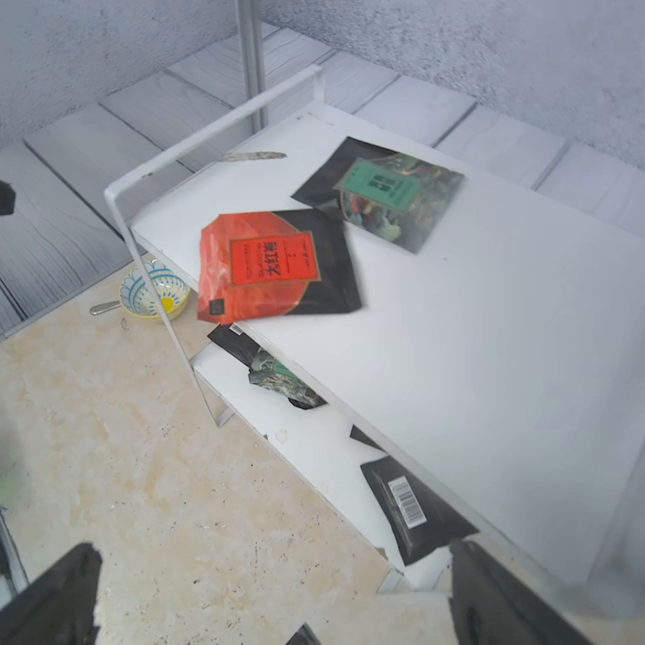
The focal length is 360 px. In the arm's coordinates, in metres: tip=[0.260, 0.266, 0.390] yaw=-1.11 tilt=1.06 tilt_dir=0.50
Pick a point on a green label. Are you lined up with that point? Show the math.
Green label: at (376, 182)
Where the gripper would land if lowered straight down: (298, 593)
Gap right in the picture ≈ 0.060 m
Gap up in the picture ≈ 0.207 m
Picture right, in the arm's axes = (cos(yaw), sin(yaw)) = (cos(-1.11), sin(-1.11)) = (0.445, -0.896)
Picture up, in the arm's axes = (-sin(yaw), cos(yaw)) = (0.896, 0.445)
Move = gap right × picture right + gap up × picture up = 0.060 × (0.445, -0.896) + 0.207 × (0.896, 0.445) = (0.212, 0.038) m
New position = tip + move = (0.260, 0.266) + (0.212, 0.038) = (0.472, 0.304) m
Distance to move = √(0.212² + 0.038²) = 0.215 m
Lined up (within 0.02 m)? 0.215 ≥ 0.02, so no
